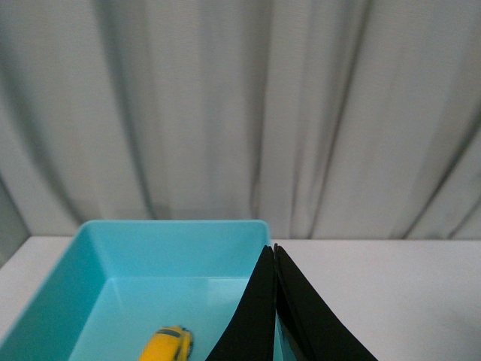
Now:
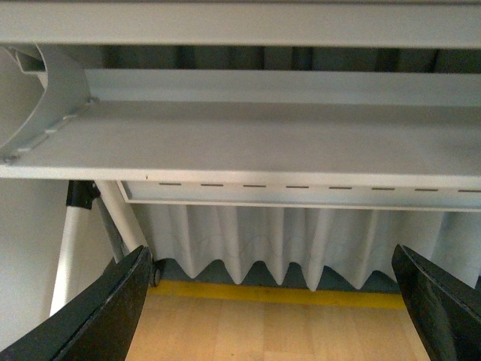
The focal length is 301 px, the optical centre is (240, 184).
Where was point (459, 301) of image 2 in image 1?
on the gripper
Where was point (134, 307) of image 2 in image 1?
on the gripper
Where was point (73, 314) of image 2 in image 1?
on the gripper
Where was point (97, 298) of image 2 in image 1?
on the gripper
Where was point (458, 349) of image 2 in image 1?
on the gripper
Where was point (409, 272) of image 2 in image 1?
on the gripper
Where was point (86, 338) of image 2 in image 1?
on the gripper
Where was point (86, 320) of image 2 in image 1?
on the gripper
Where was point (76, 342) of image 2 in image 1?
on the gripper
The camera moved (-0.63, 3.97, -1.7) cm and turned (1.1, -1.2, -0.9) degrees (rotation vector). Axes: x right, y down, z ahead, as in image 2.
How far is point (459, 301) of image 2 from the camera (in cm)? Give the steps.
Match in image 1: it moves with the camera, so can't triangulate
Depth by eye: about 7.2 cm
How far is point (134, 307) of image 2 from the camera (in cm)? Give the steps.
Match in image 1: it moves with the camera, so can't triangulate
Depth by eye: about 8.6 cm
